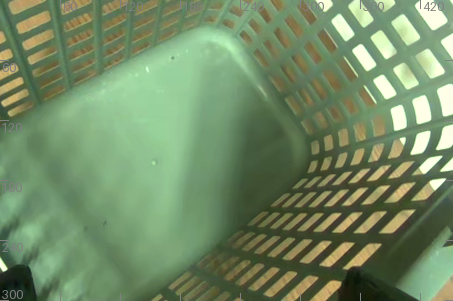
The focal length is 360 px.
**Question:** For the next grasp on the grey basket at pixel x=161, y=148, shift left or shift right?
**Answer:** left

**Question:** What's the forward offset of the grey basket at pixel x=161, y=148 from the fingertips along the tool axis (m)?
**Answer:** 0.268

